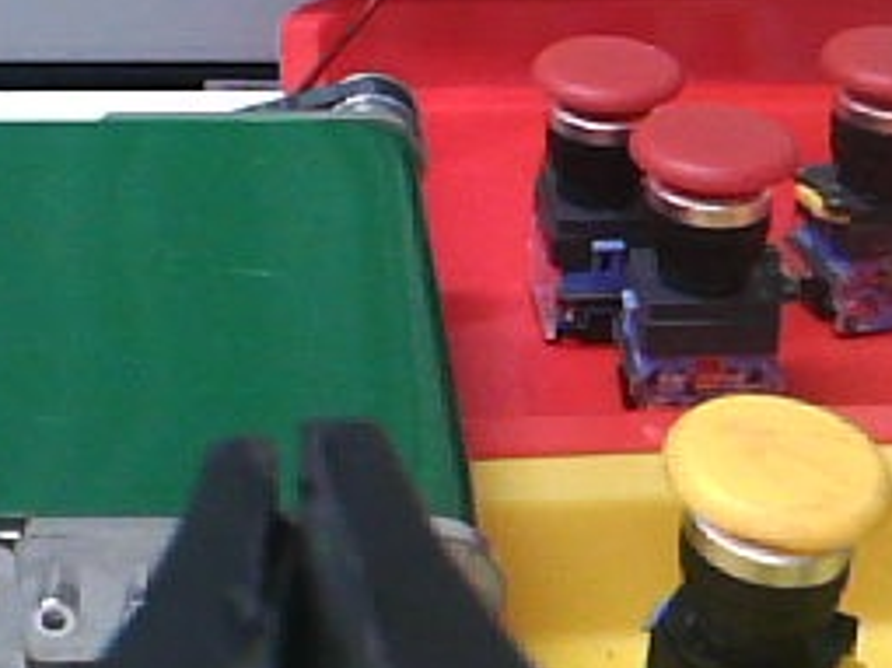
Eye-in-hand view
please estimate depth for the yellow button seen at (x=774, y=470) 28.9 cm
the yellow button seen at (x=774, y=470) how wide 3.6 cm
